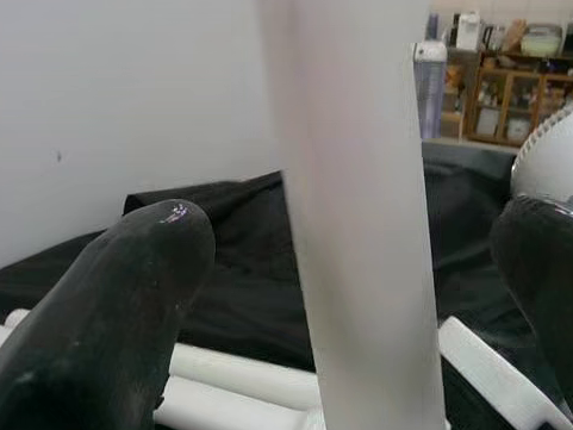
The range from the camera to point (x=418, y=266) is 102 mm.
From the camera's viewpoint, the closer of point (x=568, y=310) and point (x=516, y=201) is point (x=568, y=310).
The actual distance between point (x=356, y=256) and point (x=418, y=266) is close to 15 mm.
